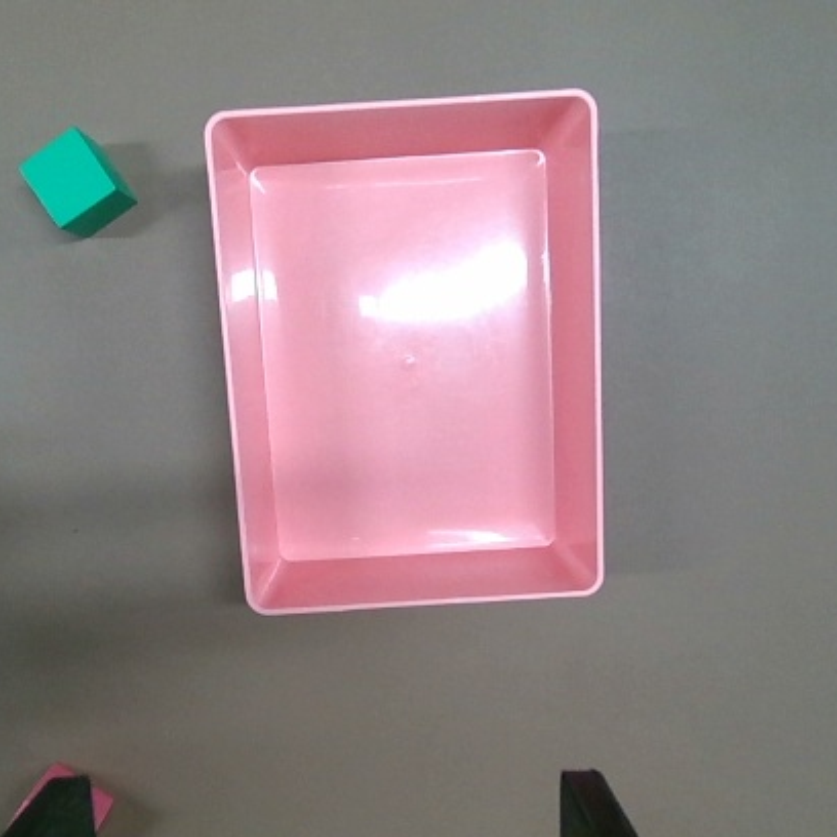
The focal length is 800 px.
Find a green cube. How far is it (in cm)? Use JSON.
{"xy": [76, 181], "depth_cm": 53.6}
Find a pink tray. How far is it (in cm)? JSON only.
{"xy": [417, 347], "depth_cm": 60.2}
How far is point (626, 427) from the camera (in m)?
0.613
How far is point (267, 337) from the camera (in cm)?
60.2
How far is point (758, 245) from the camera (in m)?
0.588
